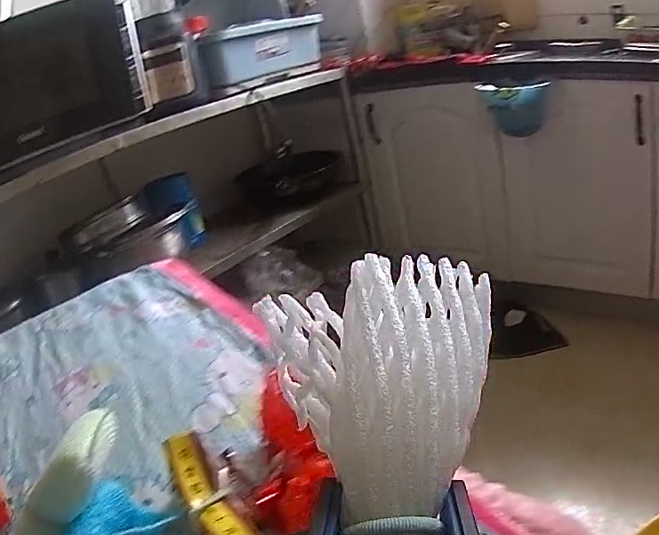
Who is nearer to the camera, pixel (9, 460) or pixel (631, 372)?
pixel (9, 460)

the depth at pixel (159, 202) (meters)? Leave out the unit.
1.31

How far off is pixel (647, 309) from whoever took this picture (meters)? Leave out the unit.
1.32

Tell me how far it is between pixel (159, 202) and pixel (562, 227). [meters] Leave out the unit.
1.05

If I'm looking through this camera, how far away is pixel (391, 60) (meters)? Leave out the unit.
1.51

